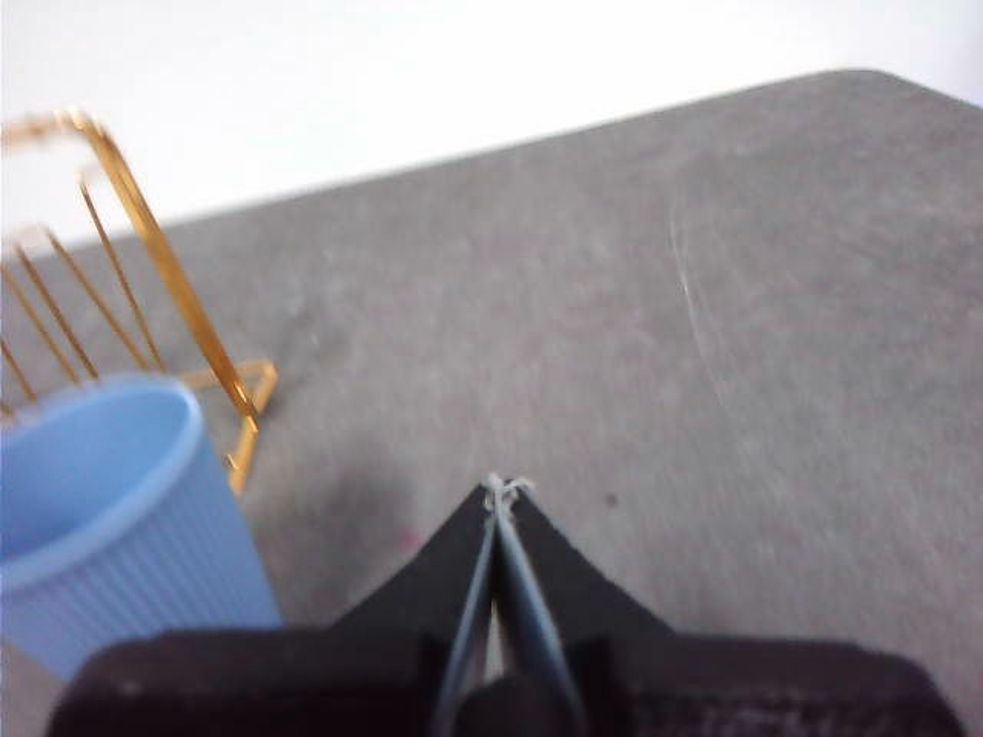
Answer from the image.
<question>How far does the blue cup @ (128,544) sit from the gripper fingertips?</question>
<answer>120 mm</answer>
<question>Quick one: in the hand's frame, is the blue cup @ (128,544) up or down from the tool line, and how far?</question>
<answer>39 mm down</answer>
